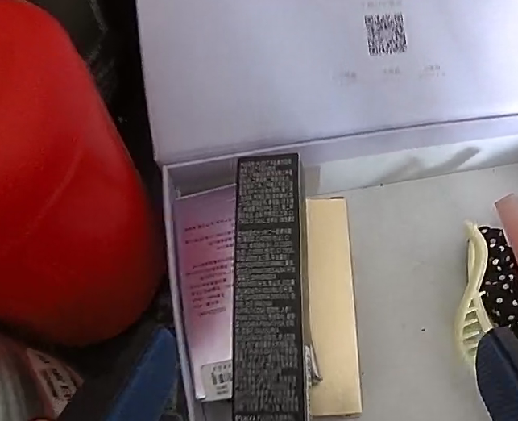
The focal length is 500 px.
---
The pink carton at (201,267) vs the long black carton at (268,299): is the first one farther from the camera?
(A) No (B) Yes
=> B
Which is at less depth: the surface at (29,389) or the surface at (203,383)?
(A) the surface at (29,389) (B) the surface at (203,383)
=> A
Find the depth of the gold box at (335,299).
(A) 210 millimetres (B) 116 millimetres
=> A
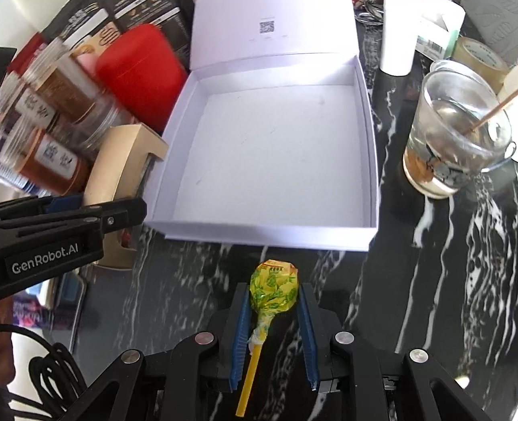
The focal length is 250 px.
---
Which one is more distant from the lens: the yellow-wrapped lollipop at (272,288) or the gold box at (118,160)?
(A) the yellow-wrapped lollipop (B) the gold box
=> B
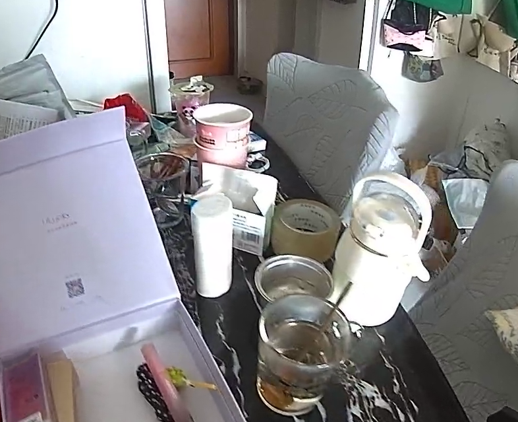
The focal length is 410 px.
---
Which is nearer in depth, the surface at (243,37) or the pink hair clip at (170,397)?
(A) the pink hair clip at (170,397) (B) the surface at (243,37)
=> A
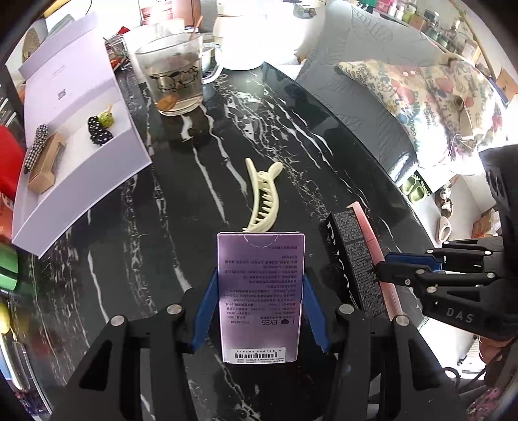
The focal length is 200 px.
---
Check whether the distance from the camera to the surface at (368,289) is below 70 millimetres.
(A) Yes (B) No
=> B
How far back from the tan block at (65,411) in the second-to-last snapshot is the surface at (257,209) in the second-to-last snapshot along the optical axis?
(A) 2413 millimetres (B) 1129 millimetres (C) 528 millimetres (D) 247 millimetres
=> D
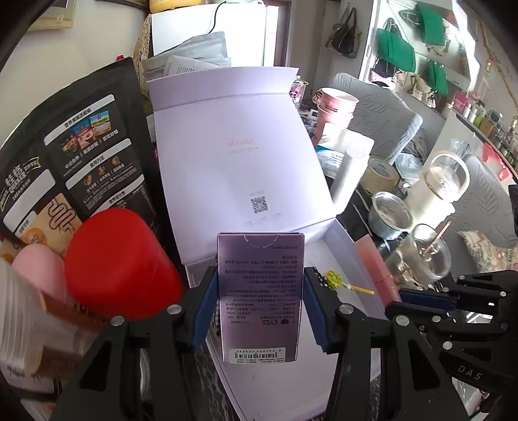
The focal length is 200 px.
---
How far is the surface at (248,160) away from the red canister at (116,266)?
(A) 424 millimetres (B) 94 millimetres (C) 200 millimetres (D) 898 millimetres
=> C
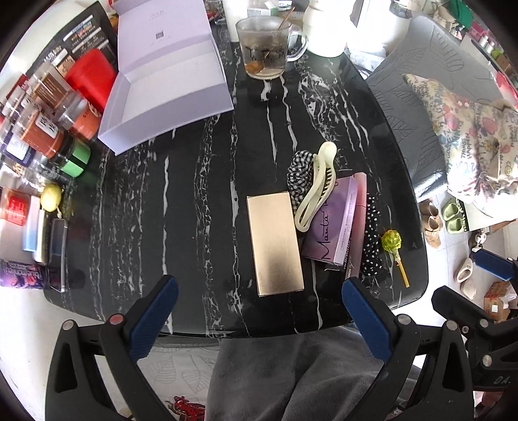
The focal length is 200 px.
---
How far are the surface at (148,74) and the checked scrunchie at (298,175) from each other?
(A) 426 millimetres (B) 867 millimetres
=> A
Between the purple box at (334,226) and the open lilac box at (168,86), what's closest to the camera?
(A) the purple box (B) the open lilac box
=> A
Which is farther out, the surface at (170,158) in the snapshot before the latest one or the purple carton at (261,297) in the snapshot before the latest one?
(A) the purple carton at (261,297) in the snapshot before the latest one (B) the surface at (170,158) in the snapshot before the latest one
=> B
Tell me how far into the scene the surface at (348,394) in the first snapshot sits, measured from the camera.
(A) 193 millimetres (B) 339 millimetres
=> A
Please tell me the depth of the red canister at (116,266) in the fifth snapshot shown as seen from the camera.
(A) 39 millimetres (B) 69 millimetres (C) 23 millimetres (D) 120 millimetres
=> D
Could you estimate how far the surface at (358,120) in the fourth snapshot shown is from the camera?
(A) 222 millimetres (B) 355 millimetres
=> B
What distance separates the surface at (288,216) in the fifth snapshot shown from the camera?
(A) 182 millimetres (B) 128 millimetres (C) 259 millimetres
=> C
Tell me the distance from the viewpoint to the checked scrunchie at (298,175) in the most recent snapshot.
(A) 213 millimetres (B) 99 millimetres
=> A
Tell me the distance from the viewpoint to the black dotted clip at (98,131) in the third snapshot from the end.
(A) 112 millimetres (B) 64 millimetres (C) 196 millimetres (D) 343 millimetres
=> C
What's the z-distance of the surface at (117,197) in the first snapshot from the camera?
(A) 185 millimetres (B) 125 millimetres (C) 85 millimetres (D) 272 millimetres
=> A
